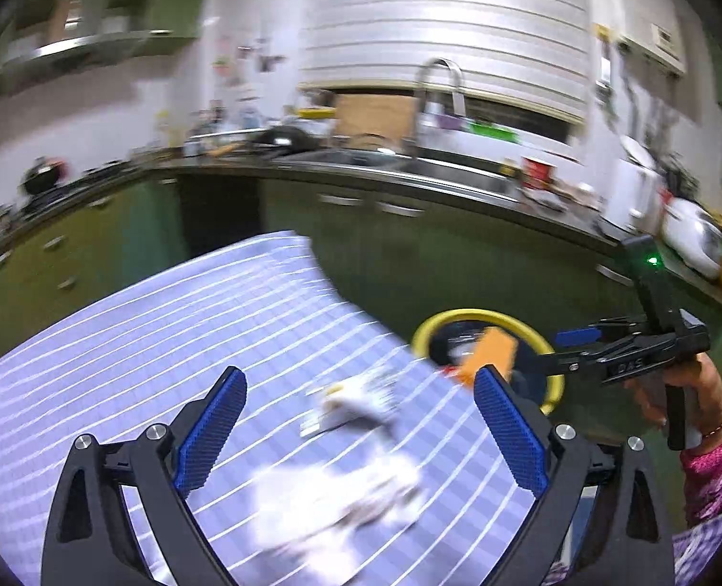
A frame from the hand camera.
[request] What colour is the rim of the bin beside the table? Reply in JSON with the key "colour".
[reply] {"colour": "yellow"}
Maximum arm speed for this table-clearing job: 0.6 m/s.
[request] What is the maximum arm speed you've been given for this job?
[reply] 0.6 m/s
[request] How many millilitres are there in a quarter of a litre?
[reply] There are 250 millilitres in a quarter of a litre.
[request] Depth reading at the small wrapper near (355,402) (cm)? Answer in a sentence.
[reply] I'd say 24 centimetres.
[request] Say how far the sink near (431,168) is from the small wrapper near (355,402). Measure in cm. Answer in a sentence.
[reply] That's roughly 94 centimetres.
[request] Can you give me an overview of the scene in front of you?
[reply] I'm in a kitchen, looking across a table covered with a checked cloth that has some crumpled white items on it. Behind it are green cabinets and a counter with a sink under a window with a blind. On the right, a hand is holding another gripper near an open bin.
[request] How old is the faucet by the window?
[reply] I can't tell the faucet's age from a photo.
[request] Which is farther from the spot the photo was taken from, the spot at (433,85) or the spot at (154,115)? Answer in a sentence.
[reply] It's the spot at (154,115).
[request] Please identify which of the spot at (276,184) and the spot at (443,181) is nearest the camera. Answer in a sentence.
[reply] The spot at (443,181) is the nearer one.
